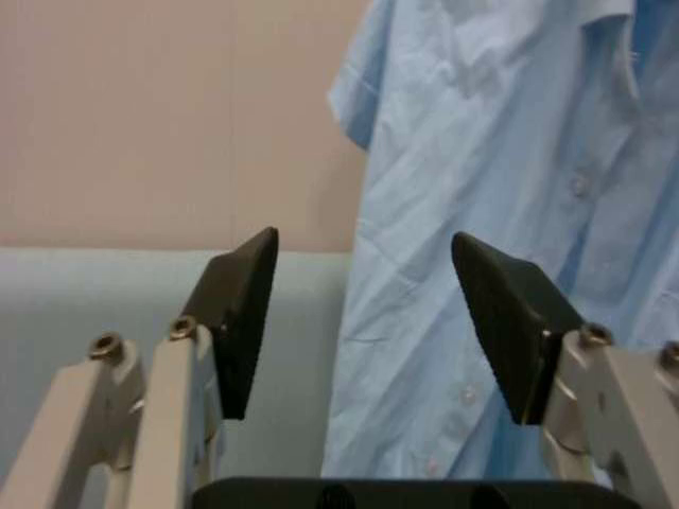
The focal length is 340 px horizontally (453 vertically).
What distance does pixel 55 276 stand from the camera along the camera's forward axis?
57.0 cm

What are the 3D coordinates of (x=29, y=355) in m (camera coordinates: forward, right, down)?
(0.560, -0.506, 0.123)

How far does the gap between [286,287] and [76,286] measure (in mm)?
349

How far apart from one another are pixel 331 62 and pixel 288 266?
298 millimetres

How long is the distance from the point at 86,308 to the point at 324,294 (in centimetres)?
40.1

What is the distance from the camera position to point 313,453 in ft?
2.39

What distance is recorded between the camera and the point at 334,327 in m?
0.66

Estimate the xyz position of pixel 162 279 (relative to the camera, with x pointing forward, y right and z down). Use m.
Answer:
(0.586, -0.298, 0.030)

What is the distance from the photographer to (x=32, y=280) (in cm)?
56.1

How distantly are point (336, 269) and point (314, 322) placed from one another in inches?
3.52

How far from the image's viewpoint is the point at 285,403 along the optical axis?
26.85 inches

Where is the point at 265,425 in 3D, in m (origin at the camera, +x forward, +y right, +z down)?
(0.687, -0.143, 0.255)

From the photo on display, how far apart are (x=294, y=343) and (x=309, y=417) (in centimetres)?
13.5

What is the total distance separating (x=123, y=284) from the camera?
57.7 centimetres

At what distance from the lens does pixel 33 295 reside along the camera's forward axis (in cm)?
55.9

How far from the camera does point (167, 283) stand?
1.922 ft

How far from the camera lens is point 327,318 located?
655 mm
